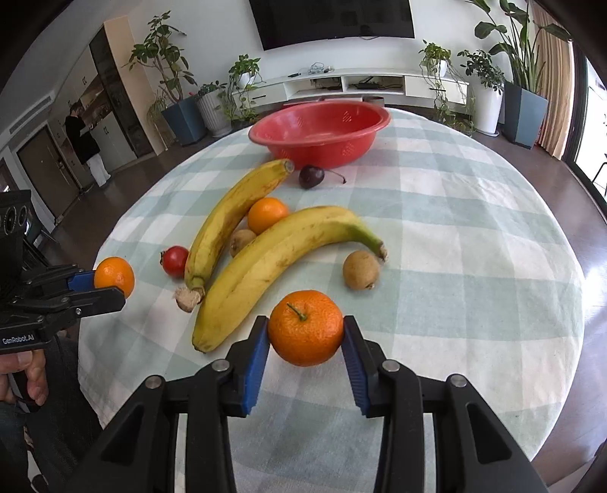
Query: How far is the dark glossy cherry from where the picture was taken? Round it. Reply in plain English. If it isn't there, say "skip".
Result: The dark glossy cherry sits about 24 cm away.
Query: Point to the shiny red tomato. If it isn't there, say "skip".
Result: x=175, y=261
Query: Point to a round worktop. If it isn't there, say "skip".
Result: x=474, y=235
Query: Find a flatter mandarin and give the pixel. If it isn't there, say "skip".
Result: x=305, y=328
